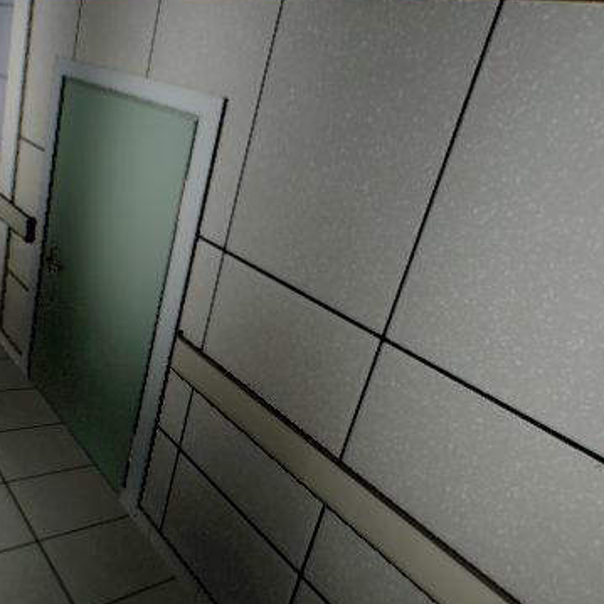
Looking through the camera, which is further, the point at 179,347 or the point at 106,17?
the point at 106,17

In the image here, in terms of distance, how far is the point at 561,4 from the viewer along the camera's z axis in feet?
4.59

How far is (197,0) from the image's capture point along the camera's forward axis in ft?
8.27

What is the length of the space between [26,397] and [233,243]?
235 cm

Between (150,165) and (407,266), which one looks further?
(150,165)

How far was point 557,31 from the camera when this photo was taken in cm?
140

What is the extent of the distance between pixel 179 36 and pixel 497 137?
1742 millimetres

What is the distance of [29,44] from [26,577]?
3.44 m

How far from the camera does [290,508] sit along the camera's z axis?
2.04 meters

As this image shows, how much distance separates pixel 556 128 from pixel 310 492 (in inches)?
54.2

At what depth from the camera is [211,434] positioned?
7.92ft

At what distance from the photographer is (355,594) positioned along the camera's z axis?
70.8 inches

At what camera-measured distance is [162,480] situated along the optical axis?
8.89 ft

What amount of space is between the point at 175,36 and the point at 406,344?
1.89 meters

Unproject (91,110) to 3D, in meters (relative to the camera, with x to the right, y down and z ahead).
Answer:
(-1.20, -1.08, 3.24)

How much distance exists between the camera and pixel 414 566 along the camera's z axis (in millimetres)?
1576

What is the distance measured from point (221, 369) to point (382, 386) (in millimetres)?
815

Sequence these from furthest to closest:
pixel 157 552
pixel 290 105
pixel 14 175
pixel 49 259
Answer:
pixel 14 175, pixel 49 259, pixel 157 552, pixel 290 105

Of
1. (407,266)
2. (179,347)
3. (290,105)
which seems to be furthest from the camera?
(179,347)

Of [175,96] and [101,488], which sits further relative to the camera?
[101,488]

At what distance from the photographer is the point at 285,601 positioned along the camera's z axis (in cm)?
205

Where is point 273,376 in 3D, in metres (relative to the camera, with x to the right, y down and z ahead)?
(-0.11, 0.30, 2.12)

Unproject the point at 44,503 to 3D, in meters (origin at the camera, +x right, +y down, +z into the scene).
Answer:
(-1.37, 1.09, 2.82)
